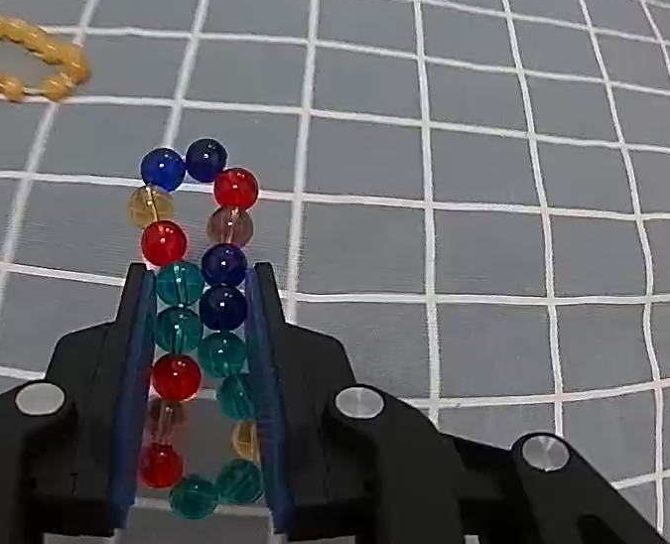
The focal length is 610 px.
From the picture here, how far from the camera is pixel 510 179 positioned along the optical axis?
0.24 m

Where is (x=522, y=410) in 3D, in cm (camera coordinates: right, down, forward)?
(6.8, 5.2, 21.1)

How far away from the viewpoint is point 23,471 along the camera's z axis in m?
0.06

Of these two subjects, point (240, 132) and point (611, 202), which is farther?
point (611, 202)

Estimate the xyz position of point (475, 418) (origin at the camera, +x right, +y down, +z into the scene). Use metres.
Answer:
(0.050, 0.052, 0.207)

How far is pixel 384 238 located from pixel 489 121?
7.6cm

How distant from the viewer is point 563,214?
241mm

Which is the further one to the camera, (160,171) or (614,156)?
(614,156)

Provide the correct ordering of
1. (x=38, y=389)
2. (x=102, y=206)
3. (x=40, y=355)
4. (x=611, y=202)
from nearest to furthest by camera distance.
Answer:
1. (x=38, y=389)
2. (x=40, y=355)
3. (x=102, y=206)
4. (x=611, y=202)

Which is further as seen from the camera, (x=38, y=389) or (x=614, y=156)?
(x=614, y=156)

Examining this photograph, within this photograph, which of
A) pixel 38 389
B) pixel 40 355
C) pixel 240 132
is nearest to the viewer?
pixel 38 389

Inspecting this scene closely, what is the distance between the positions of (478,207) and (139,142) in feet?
0.44

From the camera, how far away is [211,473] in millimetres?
184

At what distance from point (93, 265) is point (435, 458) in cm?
15.6

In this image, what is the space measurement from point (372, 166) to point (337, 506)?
175 millimetres

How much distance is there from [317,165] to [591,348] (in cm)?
12.9

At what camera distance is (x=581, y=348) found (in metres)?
0.22

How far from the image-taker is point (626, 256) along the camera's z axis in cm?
24.0

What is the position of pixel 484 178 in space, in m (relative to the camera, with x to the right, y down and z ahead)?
(0.061, -0.035, 0.240)

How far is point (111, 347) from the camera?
8.6cm

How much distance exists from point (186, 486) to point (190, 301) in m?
0.04

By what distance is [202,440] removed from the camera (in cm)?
18.7

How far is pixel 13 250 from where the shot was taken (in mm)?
191
